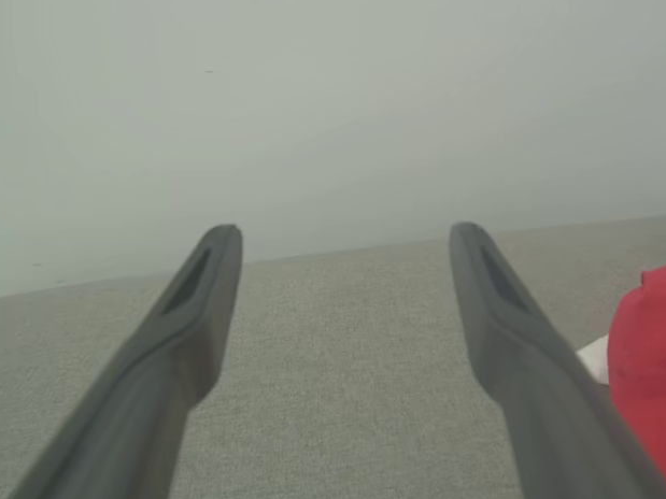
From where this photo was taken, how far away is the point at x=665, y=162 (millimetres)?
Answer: About 677 mm from the camera.
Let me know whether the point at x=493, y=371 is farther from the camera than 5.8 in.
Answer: No.
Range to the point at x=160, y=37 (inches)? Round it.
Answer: I'd say 23 in.
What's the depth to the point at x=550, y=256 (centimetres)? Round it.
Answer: The point at x=550, y=256 sits about 46 cm away.
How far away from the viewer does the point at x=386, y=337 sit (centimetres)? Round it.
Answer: 37 cm.
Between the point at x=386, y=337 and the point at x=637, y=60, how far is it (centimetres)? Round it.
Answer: Just about 52 cm.
